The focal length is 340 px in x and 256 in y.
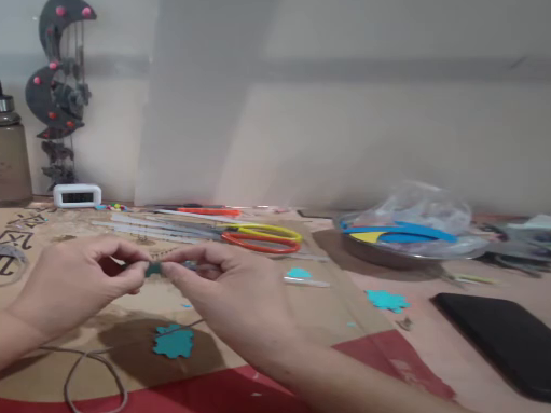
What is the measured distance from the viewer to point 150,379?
0.240 metres

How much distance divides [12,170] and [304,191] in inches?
20.21

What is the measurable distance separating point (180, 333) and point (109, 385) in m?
0.097

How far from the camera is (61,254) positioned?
0.675 feet

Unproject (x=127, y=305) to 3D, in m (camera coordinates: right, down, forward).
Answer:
(-0.137, 0.131, 0.331)

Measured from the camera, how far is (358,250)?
621mm

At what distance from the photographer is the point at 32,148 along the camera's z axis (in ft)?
1.742

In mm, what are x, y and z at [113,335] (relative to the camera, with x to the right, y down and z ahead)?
(-130, 152, 276)

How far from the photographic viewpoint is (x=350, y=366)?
9.10 inches

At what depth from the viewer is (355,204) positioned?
0.801m

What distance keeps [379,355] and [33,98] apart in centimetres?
59.4

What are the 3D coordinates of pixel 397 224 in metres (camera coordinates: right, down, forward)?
(0.158, 0.041, 0.651)

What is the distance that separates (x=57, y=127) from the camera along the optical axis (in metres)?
0.498

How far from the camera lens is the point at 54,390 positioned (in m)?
0.192

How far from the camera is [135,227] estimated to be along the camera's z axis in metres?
0.518

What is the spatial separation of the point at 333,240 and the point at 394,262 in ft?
0.269
